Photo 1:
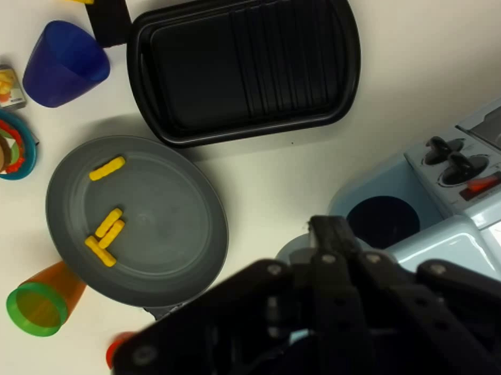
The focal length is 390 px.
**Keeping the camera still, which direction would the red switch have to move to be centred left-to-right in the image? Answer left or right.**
Left.

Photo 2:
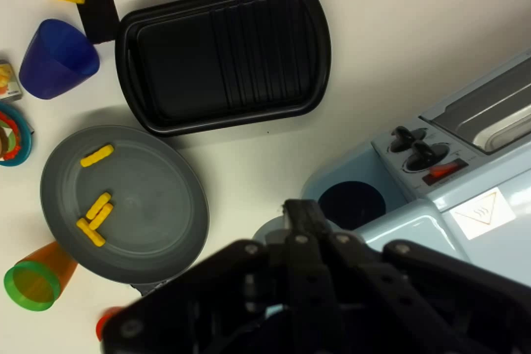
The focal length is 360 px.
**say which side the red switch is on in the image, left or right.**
Right.

